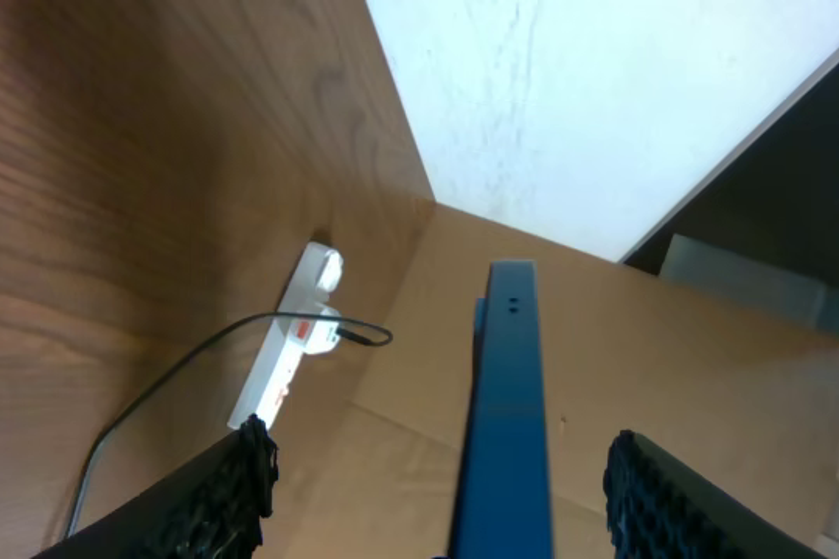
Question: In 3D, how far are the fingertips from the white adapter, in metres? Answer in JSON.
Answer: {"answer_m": 0.418}

